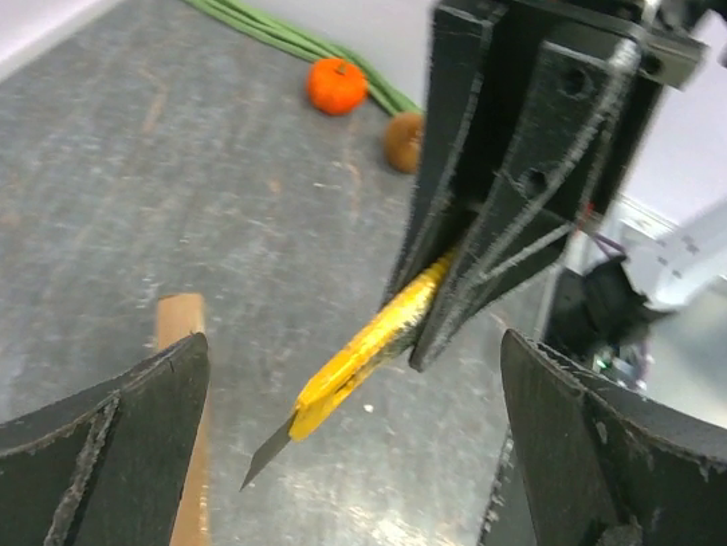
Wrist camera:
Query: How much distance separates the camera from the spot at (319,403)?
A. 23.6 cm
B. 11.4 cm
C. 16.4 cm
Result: C
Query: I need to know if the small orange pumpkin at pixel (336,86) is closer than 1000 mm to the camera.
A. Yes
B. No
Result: A
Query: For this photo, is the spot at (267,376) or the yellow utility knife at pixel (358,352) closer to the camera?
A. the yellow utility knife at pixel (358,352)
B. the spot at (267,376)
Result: A
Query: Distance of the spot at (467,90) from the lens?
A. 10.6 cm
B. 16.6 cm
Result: B
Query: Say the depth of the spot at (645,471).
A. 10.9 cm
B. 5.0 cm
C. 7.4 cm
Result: C
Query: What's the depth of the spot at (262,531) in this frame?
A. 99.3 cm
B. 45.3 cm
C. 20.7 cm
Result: B
